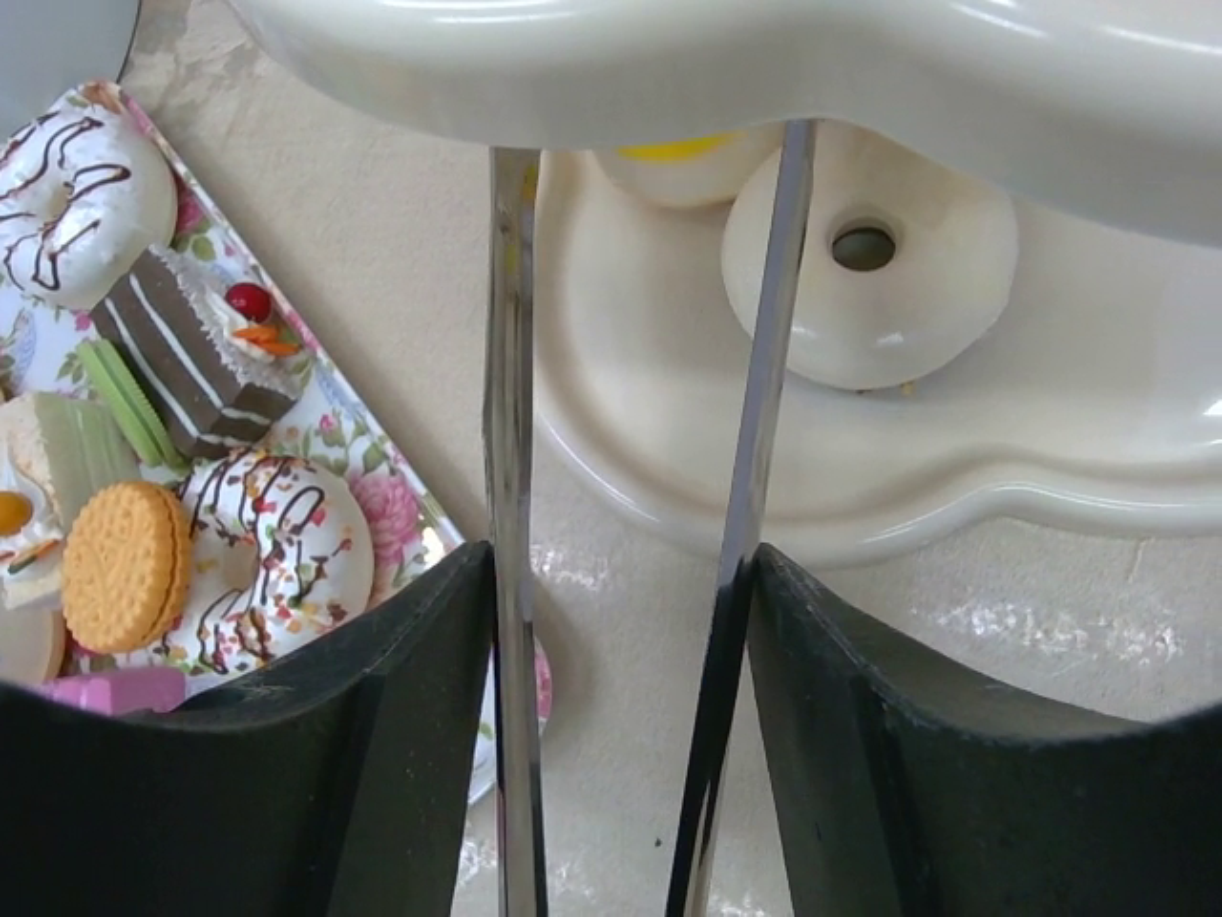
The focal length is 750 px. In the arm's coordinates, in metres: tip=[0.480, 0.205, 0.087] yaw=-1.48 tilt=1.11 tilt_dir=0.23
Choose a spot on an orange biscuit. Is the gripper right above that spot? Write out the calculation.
Orange biscuit: at (128, 539)
Spot straight below the gripper: (685, 582)
Offset right in the image ≈ -0.145 m
Offset up in the image ≈ 0.010 m
Image right, in the arm's axes = (cos(yaw), sin(yaw)) = (cos(-1.48), sin(-1.48)) = (0.091, -0.996)
Image up, in the arm's axes = (-sin(yaw), cos(yaw)) = (0.996, 0.091)
Move = offset right × image right + offset up × image up = -0.145 × (0.091, -0.996) + 0.010 × (0.996, 0.091) = (-0.003, 0.145) m
Target = tip + move = (0.480, 0.205) + (-0.003, 0.145) = (0.477, 0.350) m
Length of the move = √((-0.003)² + 0.145²) = 0.145 m
Lined up (within 0.02 m)? 0.145 ≥ 0.02, so no
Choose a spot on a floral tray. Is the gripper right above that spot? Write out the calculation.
Floral tray: at (329, 428)
Spot straight below the gripper: (685, 582)
Offset right in the image ≈ -0.115 m
Offset up in the image ≈ 0.051 m
Image right, in the arm's axes = (cos(yaw), sin(yaw)) = (cos(-1.48), sin(-1.48)) = (0.091, -0.996)
Image up, in the arm's axes = (-sin(yaw), cos(yaw)) = (0.996, 0.091)
Move = offset right × image right + offset up × image up = -0.115 × (0.091, -0.996) + 0.051 × (0.996, 0.091) = (0.040, 0.119) m
Target = tip + move = (0.480, 0.205) + (0.040, 0.119) = (0.520, 0.324) m
Length of the move = √(0.040² + 0.119²) = 0.126 m
Lined up (within 0.02 m)? 0.126 ≥ 0.02, so no
